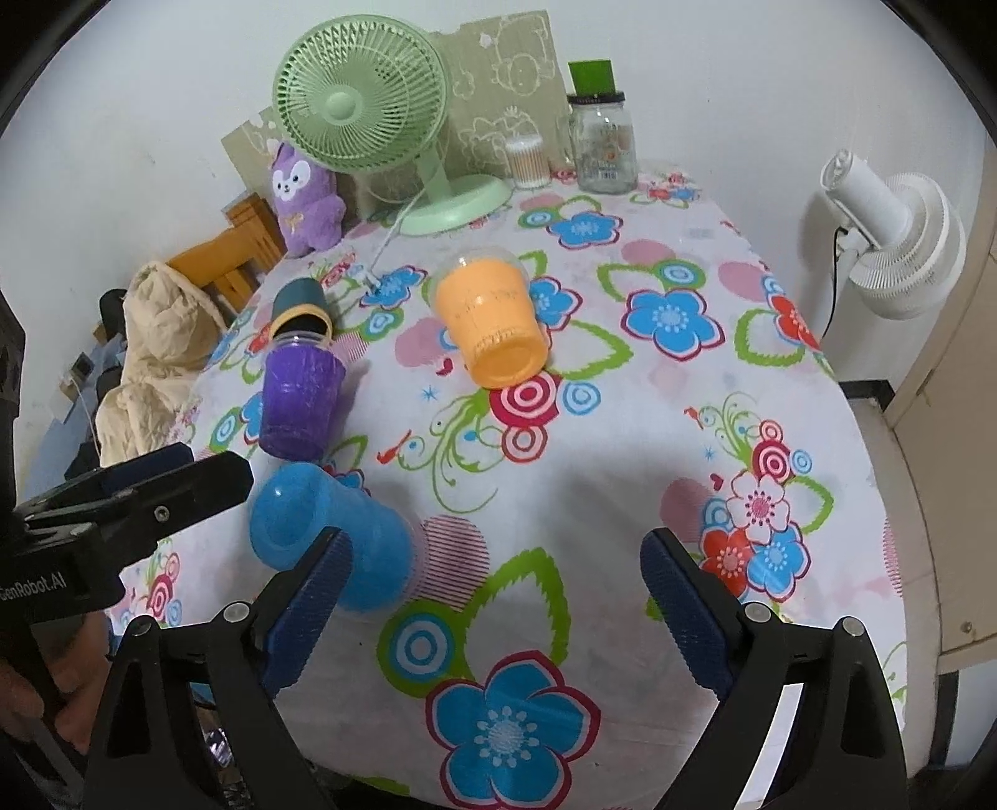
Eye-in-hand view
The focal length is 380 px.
width of the orange cup @ column 483, row 302:
5.9 cm
nearer the camera, the purple plush or the blue cup @ column 303, row 499:
the blue cup
farther one between the green fan and the orange cup @ column 483, row 302:
the green fan
